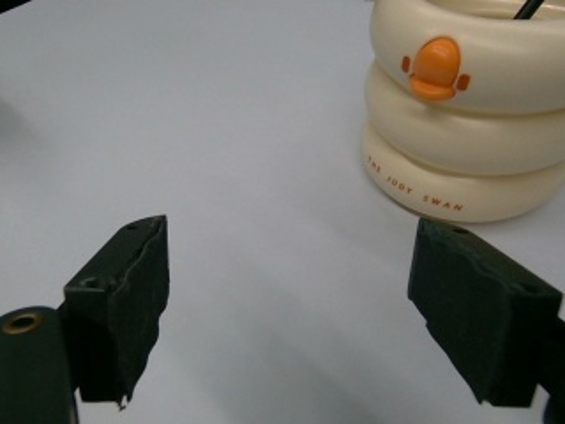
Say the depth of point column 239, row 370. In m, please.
Approximately 0.161m.
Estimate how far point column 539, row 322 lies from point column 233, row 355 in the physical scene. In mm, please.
Approximately 123mm.
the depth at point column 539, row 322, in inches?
Approximately 2.8in.
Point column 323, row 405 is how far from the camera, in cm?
Approximately 15.0cm.
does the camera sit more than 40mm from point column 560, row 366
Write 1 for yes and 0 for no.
1
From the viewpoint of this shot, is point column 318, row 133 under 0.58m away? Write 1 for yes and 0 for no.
1
